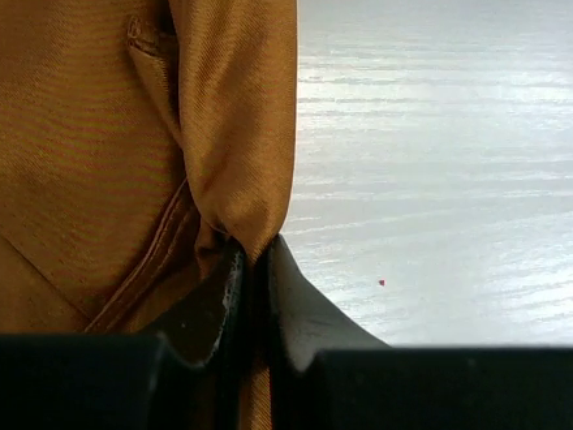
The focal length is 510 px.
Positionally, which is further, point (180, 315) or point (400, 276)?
point (400, 276)

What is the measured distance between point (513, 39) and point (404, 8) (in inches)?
1.67

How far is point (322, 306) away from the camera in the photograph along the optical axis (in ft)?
0.322

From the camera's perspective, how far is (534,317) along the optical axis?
0.188 meters

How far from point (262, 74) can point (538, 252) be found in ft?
0.391

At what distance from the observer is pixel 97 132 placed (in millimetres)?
139

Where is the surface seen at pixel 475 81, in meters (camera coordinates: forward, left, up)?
(0.174, -0.064, 0.046)

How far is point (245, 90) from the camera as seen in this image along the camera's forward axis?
137 millimetres

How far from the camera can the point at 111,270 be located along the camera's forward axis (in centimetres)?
14.1

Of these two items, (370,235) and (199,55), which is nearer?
(199,55)

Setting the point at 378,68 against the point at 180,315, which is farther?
the point at 378,68

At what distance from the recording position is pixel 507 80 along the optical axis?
17.7 cm

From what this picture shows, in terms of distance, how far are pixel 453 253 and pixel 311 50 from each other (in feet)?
0.272

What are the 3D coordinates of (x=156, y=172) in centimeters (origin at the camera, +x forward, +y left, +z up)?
(14.4, 3.7, 1.2)

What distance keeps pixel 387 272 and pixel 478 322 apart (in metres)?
0.039

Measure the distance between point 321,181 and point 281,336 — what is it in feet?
0.286

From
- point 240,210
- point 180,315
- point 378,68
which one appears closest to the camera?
point 180,315

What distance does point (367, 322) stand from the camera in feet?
0.560

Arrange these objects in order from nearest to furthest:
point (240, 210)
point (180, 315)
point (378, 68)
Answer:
1. point (180, 315)
2. point (240, 210)
3. point (378, 68)

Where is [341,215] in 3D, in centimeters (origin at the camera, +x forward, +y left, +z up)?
(16.5, -1.7, 0.0)

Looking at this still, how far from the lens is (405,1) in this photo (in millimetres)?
165

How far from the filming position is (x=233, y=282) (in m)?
0.110

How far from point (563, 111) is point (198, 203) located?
5.33 inches
